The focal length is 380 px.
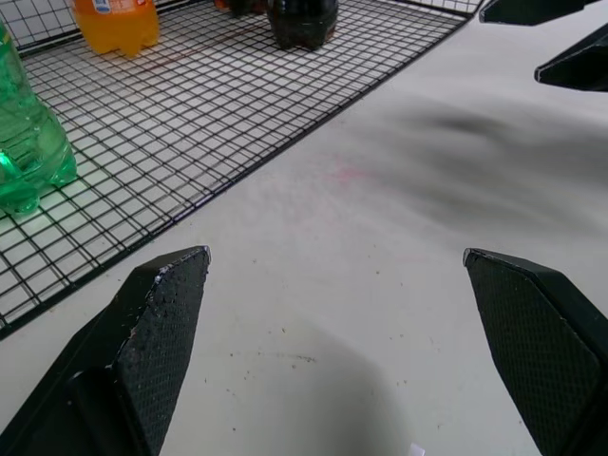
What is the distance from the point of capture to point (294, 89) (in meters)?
0.276

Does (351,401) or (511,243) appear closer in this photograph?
(351,401)

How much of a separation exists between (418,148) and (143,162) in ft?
0.536

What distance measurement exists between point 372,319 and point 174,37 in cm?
32.9

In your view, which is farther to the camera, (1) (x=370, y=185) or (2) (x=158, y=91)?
(2) (x=158, y=91)

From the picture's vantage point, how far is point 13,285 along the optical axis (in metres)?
0.160

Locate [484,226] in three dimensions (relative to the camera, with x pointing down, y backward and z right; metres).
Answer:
(-0.001, -0.178, 0.087)

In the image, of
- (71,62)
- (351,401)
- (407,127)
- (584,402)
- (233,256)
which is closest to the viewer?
(584,402)

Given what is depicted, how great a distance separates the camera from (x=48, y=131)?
0.188m

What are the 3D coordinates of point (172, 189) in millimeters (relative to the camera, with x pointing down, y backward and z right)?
(-21, -204, -71)

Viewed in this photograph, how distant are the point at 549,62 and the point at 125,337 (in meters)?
0.170

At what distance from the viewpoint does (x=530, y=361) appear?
0.074 metres

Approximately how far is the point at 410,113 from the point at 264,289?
0.542 ft

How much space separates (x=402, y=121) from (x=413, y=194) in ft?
0.237

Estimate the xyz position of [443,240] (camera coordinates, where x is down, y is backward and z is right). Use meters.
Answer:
(0.006, -0.173, 0.064)

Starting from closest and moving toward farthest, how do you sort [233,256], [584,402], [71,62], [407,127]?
[584,402] < [233,256] < [407,127] < [71,62]

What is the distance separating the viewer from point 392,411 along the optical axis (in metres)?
0.122

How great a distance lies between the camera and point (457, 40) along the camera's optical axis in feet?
1.089

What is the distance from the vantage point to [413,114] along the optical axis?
250mm

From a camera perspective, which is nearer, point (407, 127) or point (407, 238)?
point (407, 238)

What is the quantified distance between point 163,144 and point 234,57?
128mm

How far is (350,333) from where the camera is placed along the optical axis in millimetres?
142

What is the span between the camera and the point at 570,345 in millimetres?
62
